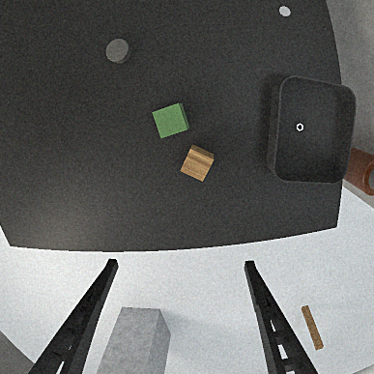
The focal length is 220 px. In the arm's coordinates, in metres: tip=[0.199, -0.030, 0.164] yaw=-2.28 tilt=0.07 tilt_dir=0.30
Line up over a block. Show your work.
Block: at (197, 162)
Where the gripper would land: (198, 162)
Gap right in the image: about -0.002 m
Gap up in the image: about -0.002 m
Image right, in the arm's axes = (cos(yaw), sin(yaw)) = (cos(-2.28), sin(-2.28)) = (-0.651, -0.759)
Image up, in the arm's axes = (-sin(yaw), cos(yaw)) = (0.759, -0.651)
Move = gap right * image right + gap up * image up = -0.002 * (-0.651, -0.759) + (-0.002) * (0.759, -0.651) = (0.000, 0.003) m
Goal = tip + move = (0.199, -0.030) + (0.000, 0.003) = (0.199, -0.027) m
Length of the move = sqrt(0.000^2 + 0.003^2) = 0.003 m
Lined up before moving (within 0.02 m)? 0.003 < 0.02, so yes
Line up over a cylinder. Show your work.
Cylinder: at (118, 50)
Where the gripper would land: (198, 162)
Gap right in the image: about -0.144 m
Gap up in the image: about 0.200 m
Image right, in the arm's axes = (cos(yaw), sin(yaw)) = (cos(-2.28), sin(-2.28)) = (-0.651, -0.759)
Image up, in the arm's axes = (-sin(yaw), cos(yaw)) = (0.759, -0.651)
Move = gap right * image right + gap up * image up = -0.144 * (-0.651, -0.759) + 0.200 * (0.759, -0.651) = (0.246, -0.021) m
Goal = tip + move = (0.199, -0.030) + (0.246, -0.021) = (0.445, -0.051) m
Length of the move = sqrt(0.246^2 + (-0.021)^2) = 0.247 m
Lined up before moving (within 0.02 m)? 0.247 >= 0.02, so no
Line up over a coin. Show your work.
Coin: at (284, 11)
Where the gripper would land: (198, 162)
Gap right in the image: about 0.156 m
Gap up in the image: about 0.289 m
Image right, in the arm's axes = (cos(yaw), sin(yaw)) = (cos(-2.28), sin(-2.28)) = (-0.651, -0.759)
Image up, in the arm's axes = (-sin(yaw), cos(yaw)) = (0.759, -0.651)
Move = gap right * image right + gap up * image up = 0.156 * (-0.651, -0.759) + 0.289 * (0.759, -0.651) = (0.118, -0.307) m
Goal = tip + move = (0.199, -0.030) + (0.118, -0.307) = (0.317, -0.337) m
Length of the move = sqrt(0.118^2 + (-0.307)^2) = 0.329 m
Lined up before moving (within 0.02 m)? 0.329 >= 0.02, so no
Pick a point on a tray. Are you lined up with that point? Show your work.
Tray: at (318, 133)
Where the gripper would land: (198, 162)
Gap right in the image: about 0.228 m
Gap up in the image: about 0.053 m
Image right, in the arm's axes = (cos(yaw), sin(yaw)) = (cos(-2.28), sin(-2.28)) = (-0.651, -0.759)
Image up, in the arm's axes = (-sin(yaw), cos(yaw)) = (0.759, -0.651)
Move = gap right * image right + gap up * image up = 0.228 * (-0.651, -0.759) + 0.053 * (0.759, -0.651) = (-0.108, -0.208) m
Goal = tip + move = (0.199, -0.030) + (-0.108, -0.208) = (0.091, -0.238) m
Length of the move = sqrt((-0.108)^2 + (-0.208)^2) = 0.234 m
Lined up (within 0.02 m)? 0.234 >= 0.02, so no
